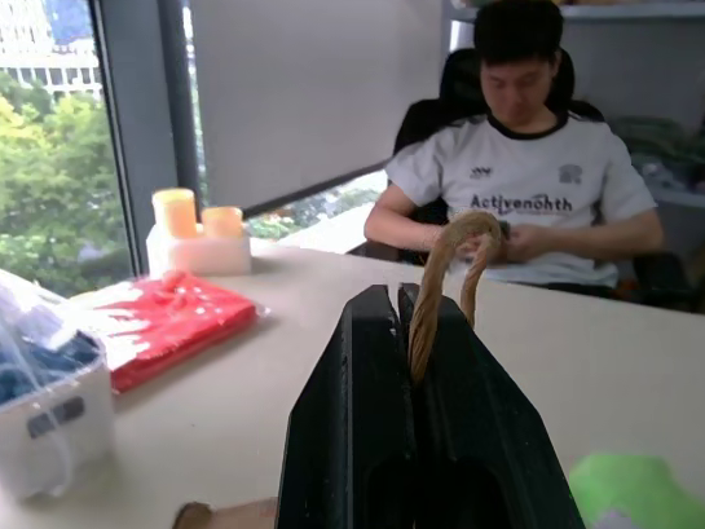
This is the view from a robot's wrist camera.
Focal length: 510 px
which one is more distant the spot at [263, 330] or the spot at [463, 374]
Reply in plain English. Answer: In terms of distance to the camera, between the spot at [263, 330] and the spot at [463, 374] the larger belongs to the spot at [263, 330].
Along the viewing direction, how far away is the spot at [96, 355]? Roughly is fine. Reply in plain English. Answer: The camera sees the spot at [96, 355] at a depth of 413 millimetres.
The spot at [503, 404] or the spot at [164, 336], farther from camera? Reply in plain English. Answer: Of the spot at [503, 404] and the spot at [164, 336], the one farther from the camera is the spot at [164, 336].
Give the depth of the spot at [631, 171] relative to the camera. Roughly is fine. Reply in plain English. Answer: The spot at [631, 171] sits 1037 millimetres from the camera.
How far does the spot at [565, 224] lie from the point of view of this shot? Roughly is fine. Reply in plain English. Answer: The spot at [565, 224] is at a depth of 1037 millimetres.
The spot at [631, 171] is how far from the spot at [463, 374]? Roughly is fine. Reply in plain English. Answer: The straight-line distance between the spot at [463, 374] and the spot at [631, 171] is 1135 millimetres.
